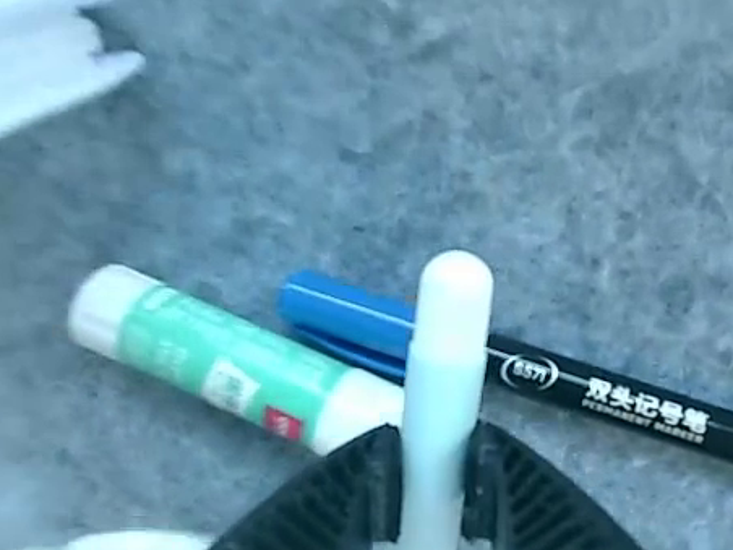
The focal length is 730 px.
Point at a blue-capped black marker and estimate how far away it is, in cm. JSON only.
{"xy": [636, 408], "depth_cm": 14.3}
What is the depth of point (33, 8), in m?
0.147
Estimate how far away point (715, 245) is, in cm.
14.6
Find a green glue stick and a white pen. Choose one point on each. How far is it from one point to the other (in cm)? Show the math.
Green glue stick: at (221, 364), depth ≈ 15.0 cm
White pen: at (437, 391), depth ≈ 12.0 cm
Difference across the image ≈ 4.6 cm
Depth difference = 15.0 - 12.0 = 3.0 cm
Total distance = √(difference across the image² + depth difference²) = √(4.6² + 3.0²) = 5.5 cm
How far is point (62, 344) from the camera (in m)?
0.175
